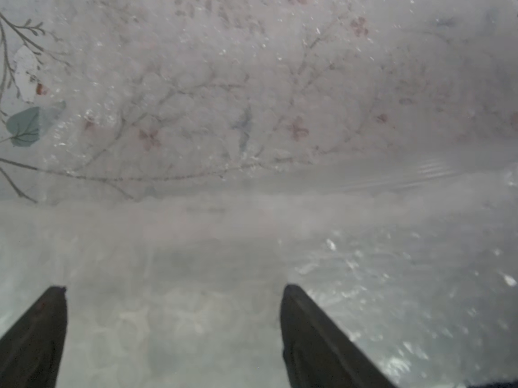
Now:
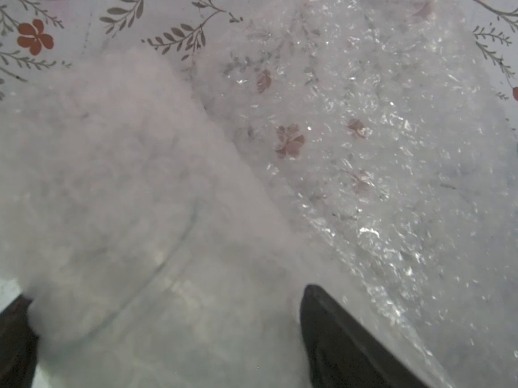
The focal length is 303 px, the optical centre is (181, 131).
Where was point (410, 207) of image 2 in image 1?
[402, 49]
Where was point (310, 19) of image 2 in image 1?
out of view
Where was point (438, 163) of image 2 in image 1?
[425, 15]
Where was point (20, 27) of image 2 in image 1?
out of view
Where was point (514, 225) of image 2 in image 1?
[495, 69]
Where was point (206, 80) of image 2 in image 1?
out of view
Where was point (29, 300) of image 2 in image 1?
on the gripper
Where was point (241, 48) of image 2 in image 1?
out of view
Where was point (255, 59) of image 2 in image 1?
out of view
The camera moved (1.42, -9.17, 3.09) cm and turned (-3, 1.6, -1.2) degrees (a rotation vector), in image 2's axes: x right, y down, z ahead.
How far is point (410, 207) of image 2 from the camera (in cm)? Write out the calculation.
Same point in image 1: (402, 49)
Lens distortion: small
With the camera's turn undone = (402, 49) rotated by (3, -1.6, 1.2) degrees = (394, 38)
Shift in y = 38 - 207 = -169 px
Pixels from centre = 38 - 131 = -93 px
Depth = (focal length · move down - pixels from centre · move ahead) / shift = (303 · (-9.17) - (-93) · 3.09) / (-169) = (-2778.51 - (-287.37)) / (-169) = -2491.14 / (-169) = 14.7 cm
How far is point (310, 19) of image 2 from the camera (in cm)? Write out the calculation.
Same point in image 1: out of view, so can't triangulate
Depth ≈ 15.1 cm
